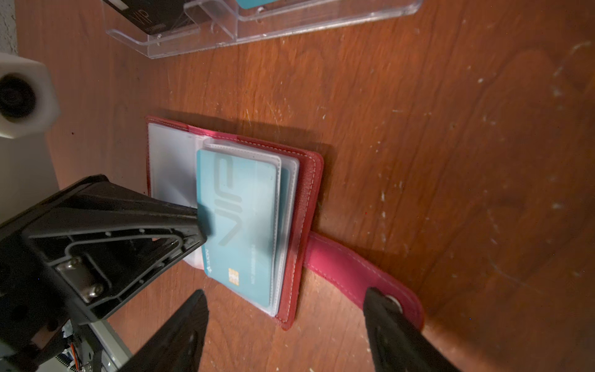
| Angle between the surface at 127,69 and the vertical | 90 deg |
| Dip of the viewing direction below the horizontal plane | 63 deg |
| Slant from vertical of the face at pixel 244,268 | 81 deg |
